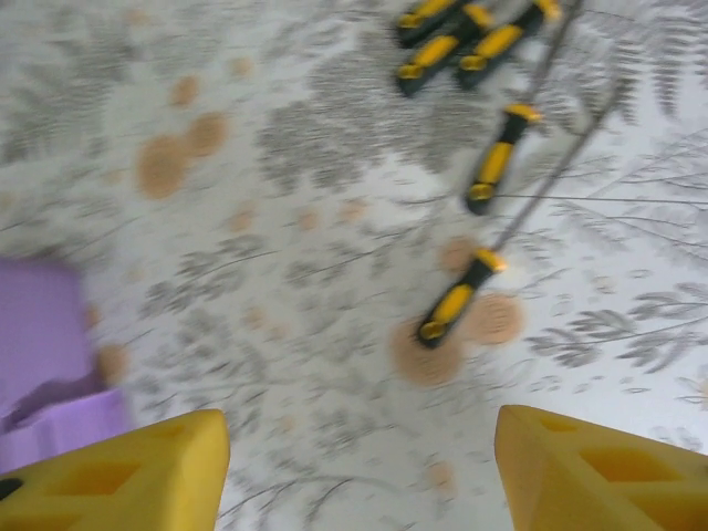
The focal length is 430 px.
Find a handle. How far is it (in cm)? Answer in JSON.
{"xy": [440, 320], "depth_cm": 22.3}
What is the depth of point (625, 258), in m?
0.213
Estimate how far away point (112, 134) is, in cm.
31.8
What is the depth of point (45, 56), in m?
0.346
